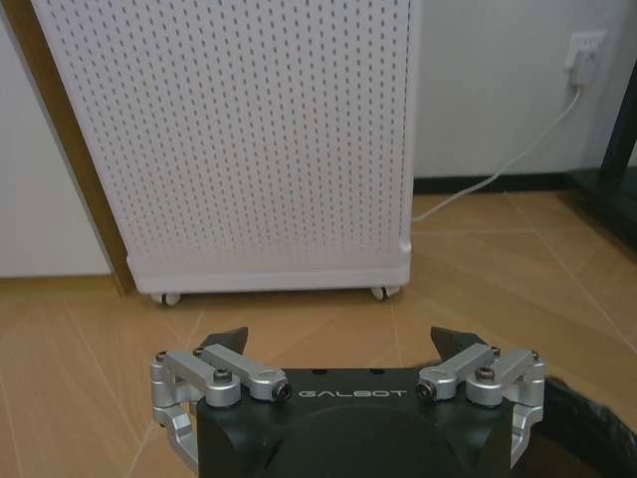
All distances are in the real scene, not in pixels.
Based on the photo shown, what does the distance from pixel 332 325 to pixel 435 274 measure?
11.09 inches

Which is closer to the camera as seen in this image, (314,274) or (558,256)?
(314,274)

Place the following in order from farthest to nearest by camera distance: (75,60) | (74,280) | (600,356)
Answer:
1. (74,280)
2. (600,356)
3. (75,60)

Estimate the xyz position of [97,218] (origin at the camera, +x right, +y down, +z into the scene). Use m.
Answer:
(-0.449, -0.053, 0.783)

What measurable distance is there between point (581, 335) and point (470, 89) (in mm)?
704

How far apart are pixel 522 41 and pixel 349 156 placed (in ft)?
2.339

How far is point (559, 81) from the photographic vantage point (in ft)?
3.450

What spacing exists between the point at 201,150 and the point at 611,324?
0.808 meters

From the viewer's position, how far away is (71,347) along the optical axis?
0.772 meters

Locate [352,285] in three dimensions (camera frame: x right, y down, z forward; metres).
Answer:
(0.066, 0.080, 0.783)

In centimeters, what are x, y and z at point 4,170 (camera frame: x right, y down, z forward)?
(-59.2, -14.0, 72.7)

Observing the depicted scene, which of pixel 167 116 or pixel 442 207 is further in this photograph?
pixel 442 207

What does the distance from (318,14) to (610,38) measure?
90.1 centimetres

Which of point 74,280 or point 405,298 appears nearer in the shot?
point 405,298

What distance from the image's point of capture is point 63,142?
0.700m

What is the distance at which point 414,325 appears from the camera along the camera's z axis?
0.767 metres

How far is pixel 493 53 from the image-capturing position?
40.43 inches

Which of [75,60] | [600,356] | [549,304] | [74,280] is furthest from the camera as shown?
[74,280]

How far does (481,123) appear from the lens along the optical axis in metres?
1.126

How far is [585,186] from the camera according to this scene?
1.034m

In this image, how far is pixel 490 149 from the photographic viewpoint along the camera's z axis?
116.2cm

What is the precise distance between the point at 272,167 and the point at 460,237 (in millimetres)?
589

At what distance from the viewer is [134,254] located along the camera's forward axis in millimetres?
759
